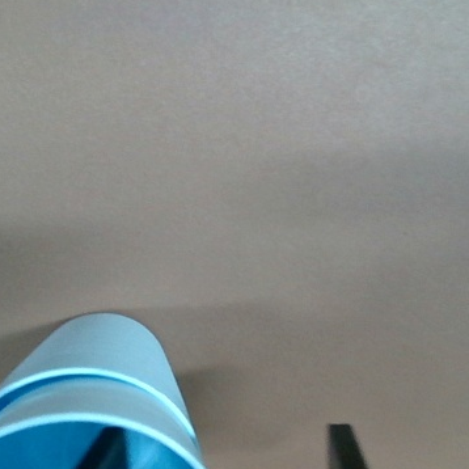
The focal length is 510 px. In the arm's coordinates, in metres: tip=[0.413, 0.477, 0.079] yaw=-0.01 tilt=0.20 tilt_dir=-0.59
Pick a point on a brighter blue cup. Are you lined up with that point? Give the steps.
Brighter blue cup: at (97, 375)
Spot straight below the gripper: (210, 348)
Gap right in the picture ≈ -0.039 m
Gap up in the picture ≈ 0.028 m, ignoring height (the point only appears below the landing spot because of the viewpoint)
Picture right, in the arm's axes = (cos(yaw), sin(yaw)) = (cos(-0.01), sin(-0.01)) = (1.000, -0.010)
Picture up, in the arm's axes = (-sin(yaw), cos(yaw)) = (0.010, 1.000)
Move = gap right × picture right + gap up × picture up = -0.039 × (1.000, -0.010) + 0.028 × (0.010, 1.000) = (-0.039, 0.028) m
Target = tip + move = (0.413, 0.477) + (-0.039, 0.028) = (0.374, 0.505) m
Length of the move = √((-0.039)² + 0.028²) = 0.048 m
Lined up (within 0.02 m)? 0.048 ≥ 0.02, so no
